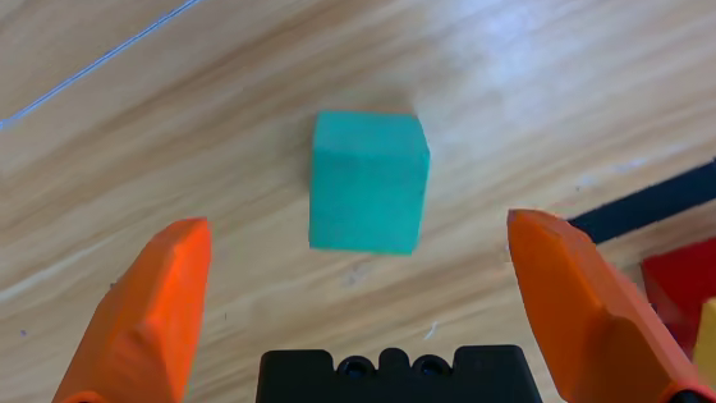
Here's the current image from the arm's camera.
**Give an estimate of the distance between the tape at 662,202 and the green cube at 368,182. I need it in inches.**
The distance is about 5.4 in.

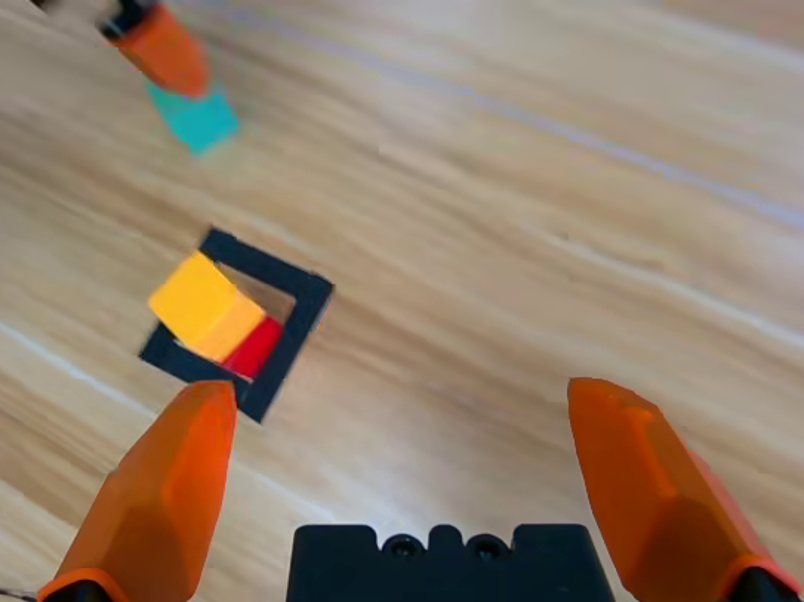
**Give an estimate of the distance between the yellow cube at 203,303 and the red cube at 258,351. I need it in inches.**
The distance is about 2.6 in.

